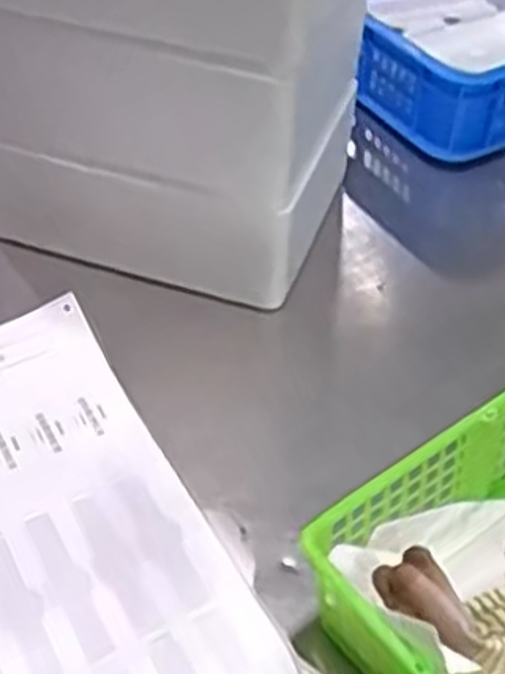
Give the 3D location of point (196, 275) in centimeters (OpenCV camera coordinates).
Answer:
(-5.2, -5.6, 91.3)

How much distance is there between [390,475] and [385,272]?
35.1cm

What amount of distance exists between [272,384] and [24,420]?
218mm

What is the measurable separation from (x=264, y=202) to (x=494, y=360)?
0.272 metres

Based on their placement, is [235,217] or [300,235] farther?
[300,235]

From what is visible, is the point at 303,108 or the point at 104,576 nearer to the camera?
the point at 104,576

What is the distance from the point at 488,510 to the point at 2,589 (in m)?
0.357

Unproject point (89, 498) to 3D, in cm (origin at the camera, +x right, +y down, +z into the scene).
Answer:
(-12.3, 12.1, 75.1)

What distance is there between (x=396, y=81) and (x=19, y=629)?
0.728 m

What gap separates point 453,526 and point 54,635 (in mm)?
292

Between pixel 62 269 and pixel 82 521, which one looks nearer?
pixel 82 521

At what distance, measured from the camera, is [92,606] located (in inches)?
27.06

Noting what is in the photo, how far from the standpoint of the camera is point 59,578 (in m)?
0.704

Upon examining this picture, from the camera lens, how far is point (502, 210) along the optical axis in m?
1.052

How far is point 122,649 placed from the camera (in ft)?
2.177

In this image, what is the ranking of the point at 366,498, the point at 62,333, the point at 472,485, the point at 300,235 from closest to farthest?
1. the point at 366,498
2. the point at 472,485
3. the point at 62,333
4. the point at 300,235

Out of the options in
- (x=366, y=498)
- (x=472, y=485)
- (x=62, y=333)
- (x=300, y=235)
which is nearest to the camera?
(x=366, y=498)

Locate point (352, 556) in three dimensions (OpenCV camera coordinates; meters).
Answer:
(0.065, 0.143, 0.655)

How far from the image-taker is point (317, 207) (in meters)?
1.008

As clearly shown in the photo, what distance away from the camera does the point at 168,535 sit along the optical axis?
72.3 centimetres

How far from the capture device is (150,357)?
89.7cm

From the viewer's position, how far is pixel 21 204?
3.139ft

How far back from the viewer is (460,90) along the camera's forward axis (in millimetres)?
1035
